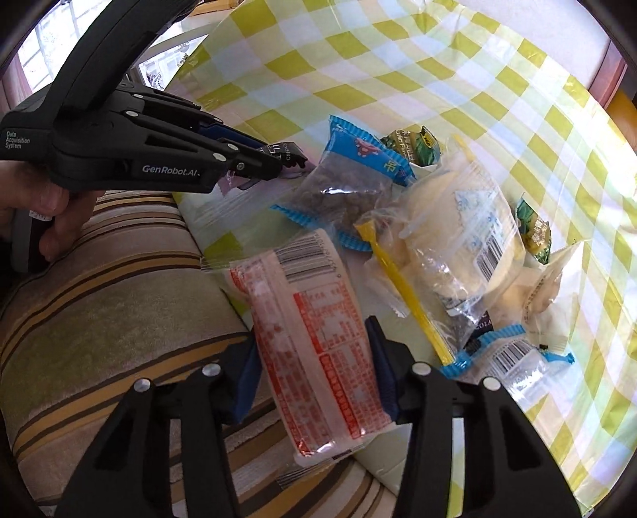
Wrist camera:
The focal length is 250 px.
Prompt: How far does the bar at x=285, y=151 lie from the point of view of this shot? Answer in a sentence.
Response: It's about 16.7 cm away.

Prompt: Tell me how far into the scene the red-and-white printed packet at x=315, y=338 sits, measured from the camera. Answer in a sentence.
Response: It's about 9.1 cm away.

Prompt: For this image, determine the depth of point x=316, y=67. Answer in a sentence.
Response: It's about 27.6 cm away.

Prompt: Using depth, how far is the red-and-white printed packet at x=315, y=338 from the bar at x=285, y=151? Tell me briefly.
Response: About 13.7 cm.

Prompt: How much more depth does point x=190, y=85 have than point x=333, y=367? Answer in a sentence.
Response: It's 16.0 cm deeper.

